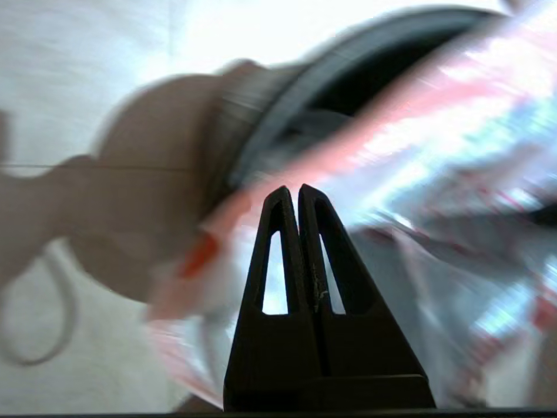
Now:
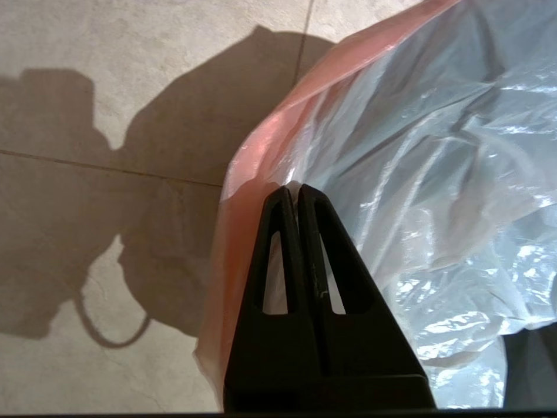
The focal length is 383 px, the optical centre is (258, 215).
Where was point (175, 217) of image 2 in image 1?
[90, 201]
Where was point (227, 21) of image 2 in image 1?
[105, 21]
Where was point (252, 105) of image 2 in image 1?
[142, 92]
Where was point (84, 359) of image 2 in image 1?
[28, 342]
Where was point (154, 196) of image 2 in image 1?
[67, 184]
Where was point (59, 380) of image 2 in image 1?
[7, 366]
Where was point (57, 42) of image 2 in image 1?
out of view
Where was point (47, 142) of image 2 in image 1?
out of view
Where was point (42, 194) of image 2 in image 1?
out of view
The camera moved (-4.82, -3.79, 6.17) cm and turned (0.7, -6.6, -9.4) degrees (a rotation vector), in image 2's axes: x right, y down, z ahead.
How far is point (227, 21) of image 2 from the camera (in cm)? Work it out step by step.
In image 1: (105, 21)
Lens distortion: small
With the camera's turn undone = (105, 21) rotated by (-0.7, 6.6, 9.4) degrees = (186, 15)
Parallax in x = 186 - 227 = -41 px
Pixels from centre = 186 - 258 = -72 px
Depth = (focal length * move right - pixels from centre * move ahead) / parallax = (383 * (-4.82) - (-72) * 6.17) / (-41) = (-1846.06 - (-444.24)) / (-41) = -1401.82 / (-41) = 34.2 cm
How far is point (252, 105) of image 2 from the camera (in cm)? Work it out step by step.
In image 1: (142, 92)
Lens distortion: small
With the camera's turn undone = (142, 92) rotated by (-0.7, 6.6, 9.4) degrees = (209, 87)
Parallax in x = 209 - 252 = -43 px
Pixels from centre = 209 - 258 = -49 px
Depth = (focal length * move right - pixels from centre * move ahead) / parallax = (383 * (-4.82) - (-49) * 6.17) / (-43) = (-1846.06 - (-302.33)) / (-43) = -1543.73 / (-43) = 35.9 cm
